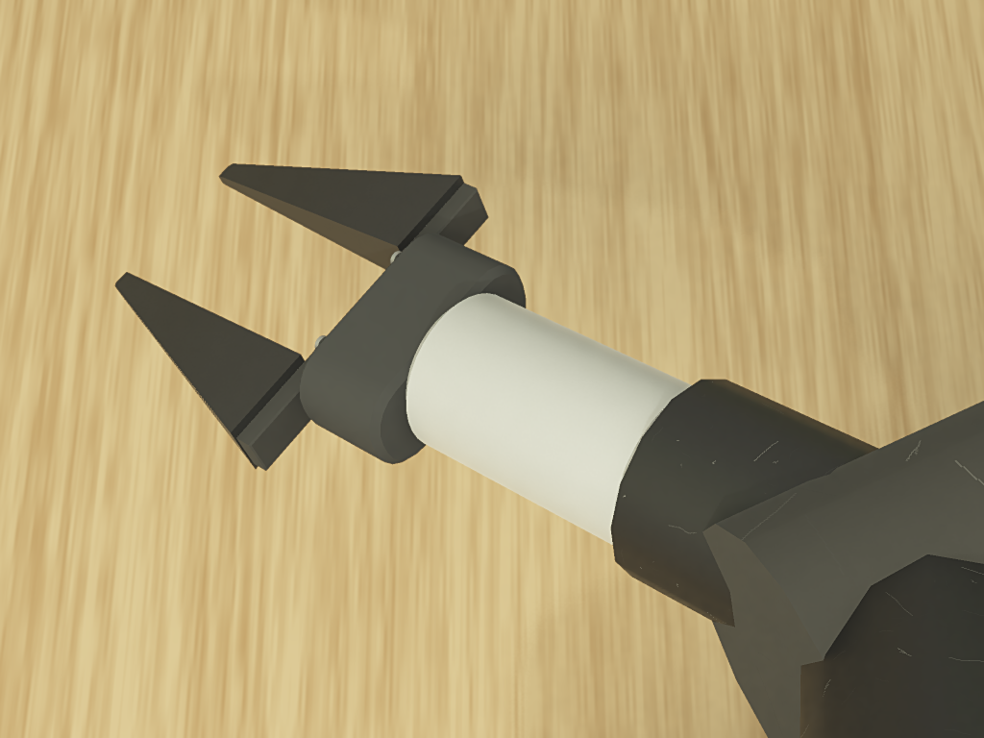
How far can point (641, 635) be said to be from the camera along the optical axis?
2.062 ft

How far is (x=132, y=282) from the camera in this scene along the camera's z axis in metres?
0.54

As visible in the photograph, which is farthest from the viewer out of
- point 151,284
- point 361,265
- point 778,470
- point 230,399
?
point 361,265

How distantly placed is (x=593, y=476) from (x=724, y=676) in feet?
0.70

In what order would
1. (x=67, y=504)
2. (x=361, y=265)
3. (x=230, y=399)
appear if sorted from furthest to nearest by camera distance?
(x=361, y=265) → (x=67, y=504) → (x=230, y=399)

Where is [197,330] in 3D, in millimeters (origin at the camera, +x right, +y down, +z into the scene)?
(-87, -12, 515)

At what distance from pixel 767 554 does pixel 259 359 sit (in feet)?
0.59

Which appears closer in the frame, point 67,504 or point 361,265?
point 67,504

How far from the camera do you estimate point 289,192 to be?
1.774 feet

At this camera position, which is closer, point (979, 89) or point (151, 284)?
point (151, 284)

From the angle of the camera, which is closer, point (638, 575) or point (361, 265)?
point (638, 575)

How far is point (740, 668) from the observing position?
16.73 inches

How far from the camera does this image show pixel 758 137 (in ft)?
2.37

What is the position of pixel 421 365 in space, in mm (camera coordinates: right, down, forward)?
(-19, -1, 465)

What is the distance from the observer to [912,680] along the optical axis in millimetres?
338

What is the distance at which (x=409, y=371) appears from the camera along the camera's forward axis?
470 millimetres

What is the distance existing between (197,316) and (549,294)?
0.669 ft

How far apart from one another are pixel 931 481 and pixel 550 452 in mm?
99

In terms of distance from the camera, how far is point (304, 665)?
0.62 metres

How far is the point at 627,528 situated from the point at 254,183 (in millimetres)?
193

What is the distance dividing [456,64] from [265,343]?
0.889 feet

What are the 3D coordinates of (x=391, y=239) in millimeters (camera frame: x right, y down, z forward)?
(-29, -38, 510)

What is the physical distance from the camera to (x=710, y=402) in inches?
16.72
